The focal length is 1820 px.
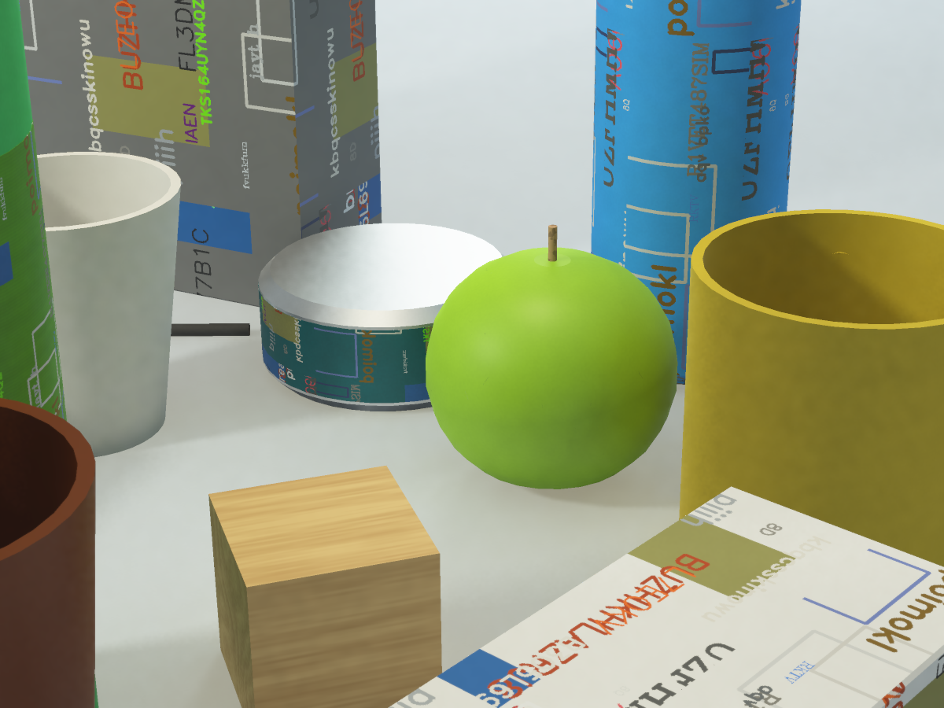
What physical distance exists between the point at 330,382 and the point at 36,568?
288 mm

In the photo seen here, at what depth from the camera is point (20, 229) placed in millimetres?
350

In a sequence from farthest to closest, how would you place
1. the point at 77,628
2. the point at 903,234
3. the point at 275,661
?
the point at 903,234
the point at 275,661
the point at 77,628

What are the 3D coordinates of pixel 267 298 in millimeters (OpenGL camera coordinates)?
(-66, 18, -583)

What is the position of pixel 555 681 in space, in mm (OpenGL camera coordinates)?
(15, -58, -320)

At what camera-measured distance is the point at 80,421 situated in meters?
0.543

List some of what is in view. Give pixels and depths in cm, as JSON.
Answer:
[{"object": "cube", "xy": [326, 591], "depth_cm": 40.7}, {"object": "mug", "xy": [819, 381], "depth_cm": 44.1}]

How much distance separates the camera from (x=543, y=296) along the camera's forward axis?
499 mm

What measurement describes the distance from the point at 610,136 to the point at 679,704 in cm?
28.6

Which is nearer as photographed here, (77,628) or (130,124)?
(77,628)

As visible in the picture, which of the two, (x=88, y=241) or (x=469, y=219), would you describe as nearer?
(x=88, y=241)

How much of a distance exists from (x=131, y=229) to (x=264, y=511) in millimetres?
125

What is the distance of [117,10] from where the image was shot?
24.89 inches

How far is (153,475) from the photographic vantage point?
0.540 meters

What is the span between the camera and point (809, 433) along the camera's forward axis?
1.469ft

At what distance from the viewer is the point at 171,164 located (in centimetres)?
64.7

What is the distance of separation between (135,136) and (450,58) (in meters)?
0.334

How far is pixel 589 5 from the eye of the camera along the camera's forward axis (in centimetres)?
105.8
